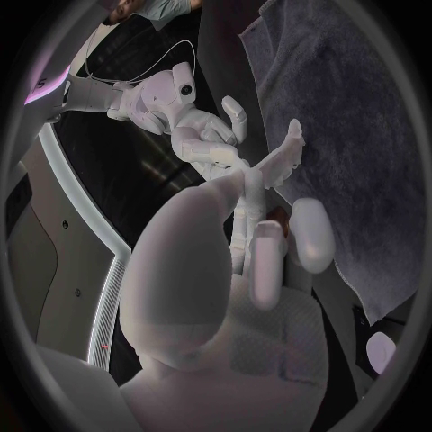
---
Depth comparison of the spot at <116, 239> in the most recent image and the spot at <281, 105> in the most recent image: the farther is the spot at <116, 239> in the most recent image.
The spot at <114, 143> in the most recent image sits 29.6 in from the camera.
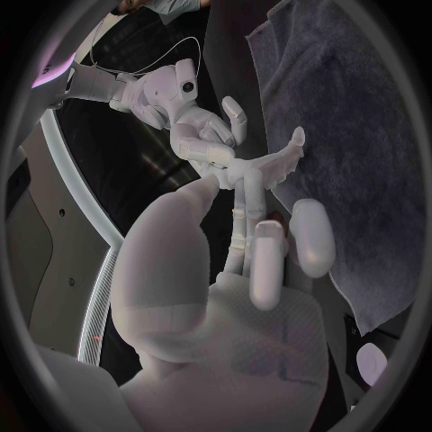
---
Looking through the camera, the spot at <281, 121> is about 6.4 in away.
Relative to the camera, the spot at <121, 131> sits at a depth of 28.6 in.
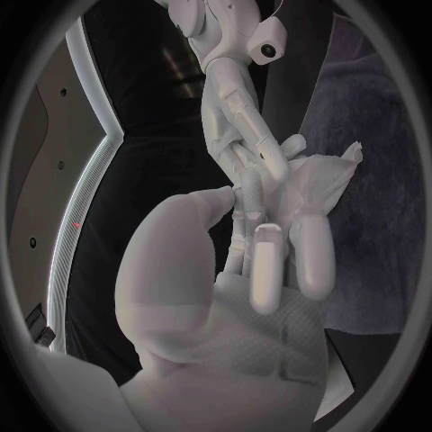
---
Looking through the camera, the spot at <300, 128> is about 8.2 in away.
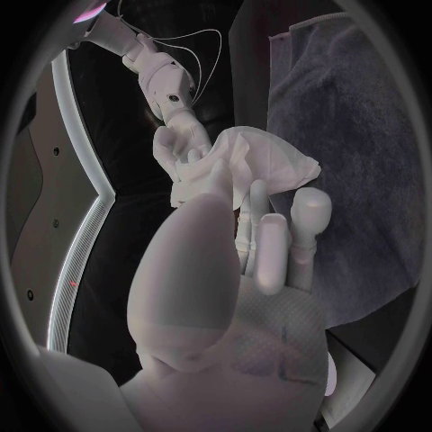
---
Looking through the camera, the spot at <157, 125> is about 34.1 in away.
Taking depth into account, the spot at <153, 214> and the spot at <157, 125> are 24.5 in apart.
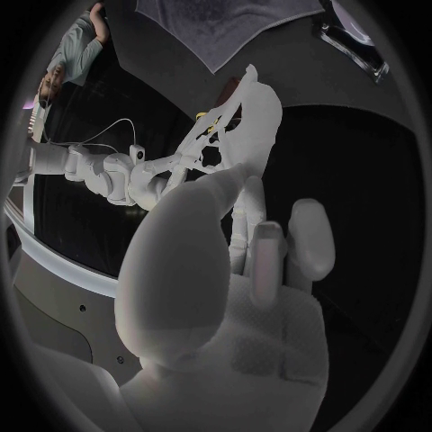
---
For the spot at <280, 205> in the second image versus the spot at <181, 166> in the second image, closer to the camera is the spot at <280, 205> in the second image.
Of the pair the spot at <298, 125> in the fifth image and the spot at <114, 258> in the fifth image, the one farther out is the spot at <114, 258> in the fifth image.
